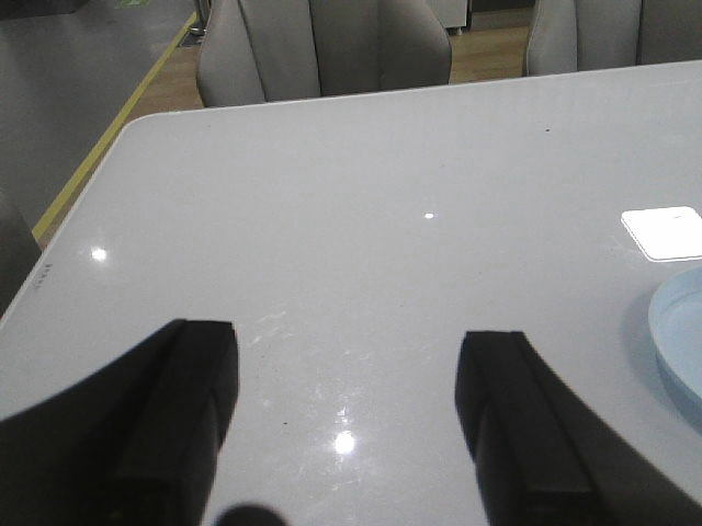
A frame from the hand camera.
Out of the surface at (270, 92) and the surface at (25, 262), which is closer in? the surface at (25, 262)
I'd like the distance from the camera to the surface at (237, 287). 538 mm
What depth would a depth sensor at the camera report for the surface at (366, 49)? 1064 mm
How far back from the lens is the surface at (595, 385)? 411 mm
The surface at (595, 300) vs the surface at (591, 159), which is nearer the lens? the surface at (595, 300)
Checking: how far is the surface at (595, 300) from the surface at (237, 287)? 335 mm
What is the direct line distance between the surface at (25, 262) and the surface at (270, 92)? 546 mm
